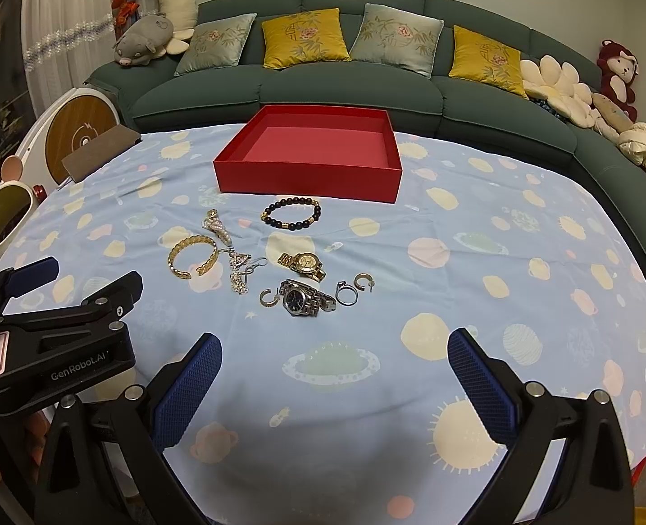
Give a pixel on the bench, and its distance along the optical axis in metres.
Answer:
[490, 342], 0.210 metres

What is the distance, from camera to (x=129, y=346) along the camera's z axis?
0.291ft

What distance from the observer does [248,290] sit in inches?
10.03

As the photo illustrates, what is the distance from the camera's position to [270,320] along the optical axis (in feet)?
0.766

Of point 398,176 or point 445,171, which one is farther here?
point 445,171

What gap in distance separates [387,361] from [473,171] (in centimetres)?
37.0

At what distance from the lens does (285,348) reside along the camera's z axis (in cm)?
21.7

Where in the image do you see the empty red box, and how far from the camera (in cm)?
(307,177), 32.7 cm

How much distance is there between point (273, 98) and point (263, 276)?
0.911 m

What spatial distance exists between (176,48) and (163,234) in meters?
1.543

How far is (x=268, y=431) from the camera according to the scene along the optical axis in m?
0.170

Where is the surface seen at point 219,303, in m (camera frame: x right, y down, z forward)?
(-0.097, 0.039, 0.244)

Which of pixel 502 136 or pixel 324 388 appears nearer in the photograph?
pixel 324 388

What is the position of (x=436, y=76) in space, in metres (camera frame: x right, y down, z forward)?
(0.531, -0.874, 1.015)

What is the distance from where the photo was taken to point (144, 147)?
0.491 metres

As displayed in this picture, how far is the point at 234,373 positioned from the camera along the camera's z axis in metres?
0.200

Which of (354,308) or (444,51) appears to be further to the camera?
(444,51)

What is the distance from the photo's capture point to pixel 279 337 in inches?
8.76

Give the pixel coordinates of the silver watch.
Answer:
[307,296]

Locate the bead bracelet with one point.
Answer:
(291, 213)

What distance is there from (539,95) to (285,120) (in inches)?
51.66
